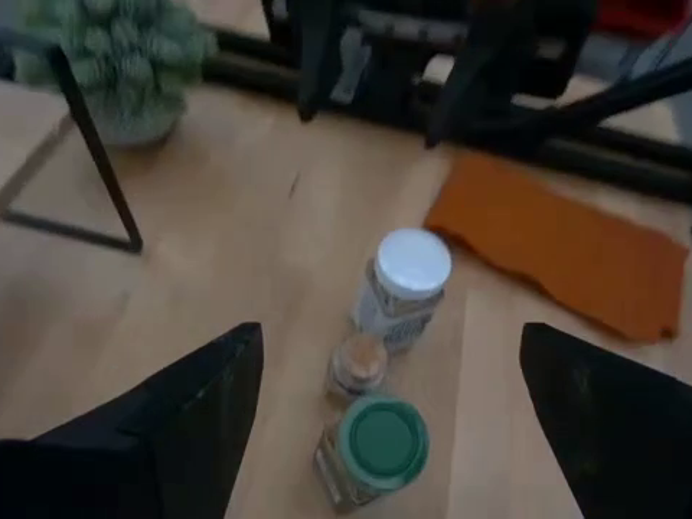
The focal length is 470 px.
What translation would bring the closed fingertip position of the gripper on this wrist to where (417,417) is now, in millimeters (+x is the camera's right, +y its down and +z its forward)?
(23, 56, 115)

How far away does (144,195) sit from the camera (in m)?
0.408

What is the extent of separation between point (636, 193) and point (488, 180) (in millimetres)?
166

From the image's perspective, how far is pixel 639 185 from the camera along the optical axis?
472 mm

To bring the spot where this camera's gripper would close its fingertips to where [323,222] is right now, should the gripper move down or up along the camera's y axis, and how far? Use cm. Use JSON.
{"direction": "up", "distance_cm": 5.2}

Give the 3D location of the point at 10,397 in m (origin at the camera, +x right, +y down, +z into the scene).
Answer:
(-0.220, 0.090, 0.305)

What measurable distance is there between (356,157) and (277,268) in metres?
0.149

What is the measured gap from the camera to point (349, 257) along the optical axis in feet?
1.298

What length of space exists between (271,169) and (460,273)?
198 millimetres

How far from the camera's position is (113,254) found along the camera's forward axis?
0.372 meters

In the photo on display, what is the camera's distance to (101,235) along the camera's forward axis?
14.83 inches

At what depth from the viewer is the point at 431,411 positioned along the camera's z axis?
33.1 cm

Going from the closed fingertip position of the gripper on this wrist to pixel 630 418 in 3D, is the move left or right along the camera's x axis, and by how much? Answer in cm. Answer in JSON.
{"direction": "right", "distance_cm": 3.3}

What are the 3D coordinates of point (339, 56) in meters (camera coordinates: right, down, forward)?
(-0.003, -0.108, 0.249)

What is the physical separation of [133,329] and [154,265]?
5.5cm

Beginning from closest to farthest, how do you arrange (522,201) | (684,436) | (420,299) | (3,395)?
(684,436)
(420,299)
(3,395)
(522,201)

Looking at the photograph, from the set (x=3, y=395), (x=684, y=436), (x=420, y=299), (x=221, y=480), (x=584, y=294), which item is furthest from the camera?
(x=584, y=294)

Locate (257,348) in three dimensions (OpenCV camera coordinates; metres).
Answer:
(-0.019, 0.019, 0.101)

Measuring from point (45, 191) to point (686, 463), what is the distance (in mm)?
460

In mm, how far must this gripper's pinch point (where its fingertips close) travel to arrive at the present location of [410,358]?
251

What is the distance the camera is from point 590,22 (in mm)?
227

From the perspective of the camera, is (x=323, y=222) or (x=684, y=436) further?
(x=323, y=222)

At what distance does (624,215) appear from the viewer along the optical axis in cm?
45.5

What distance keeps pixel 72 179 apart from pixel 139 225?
3.15 inches

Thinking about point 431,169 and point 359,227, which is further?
point 431,169

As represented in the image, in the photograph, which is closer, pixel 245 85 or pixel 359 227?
pixel 359 227

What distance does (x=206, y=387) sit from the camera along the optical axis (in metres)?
0.075
